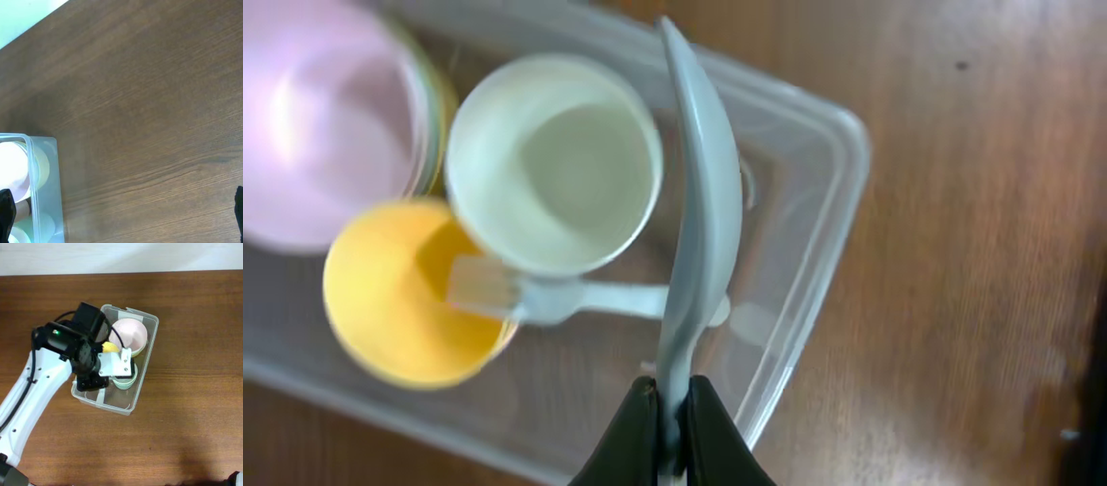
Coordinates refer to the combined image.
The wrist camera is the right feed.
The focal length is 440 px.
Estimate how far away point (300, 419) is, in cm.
30.0
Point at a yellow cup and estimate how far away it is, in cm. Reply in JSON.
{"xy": [403, 293], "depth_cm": 19.0}
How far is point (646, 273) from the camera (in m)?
0.274
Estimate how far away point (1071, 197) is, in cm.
25.6
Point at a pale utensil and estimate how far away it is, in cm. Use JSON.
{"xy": [697, 203], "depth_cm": 8.7}
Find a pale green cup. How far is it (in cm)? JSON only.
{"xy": [552, 161], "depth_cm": 18.6}
